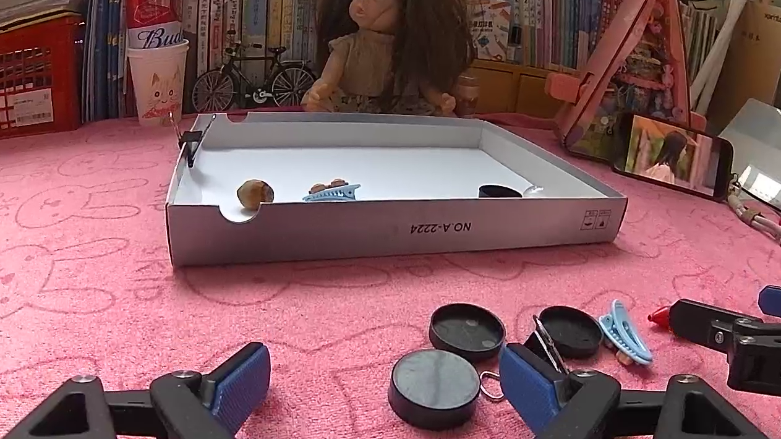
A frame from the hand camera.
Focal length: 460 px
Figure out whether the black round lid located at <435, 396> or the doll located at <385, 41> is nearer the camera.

black round lid

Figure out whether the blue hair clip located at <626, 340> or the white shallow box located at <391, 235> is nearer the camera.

blue hair clip

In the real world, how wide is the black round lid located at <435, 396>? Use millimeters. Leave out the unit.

31

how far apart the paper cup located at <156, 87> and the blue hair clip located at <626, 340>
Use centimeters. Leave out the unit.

51.3

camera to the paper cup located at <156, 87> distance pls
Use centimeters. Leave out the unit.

46.1

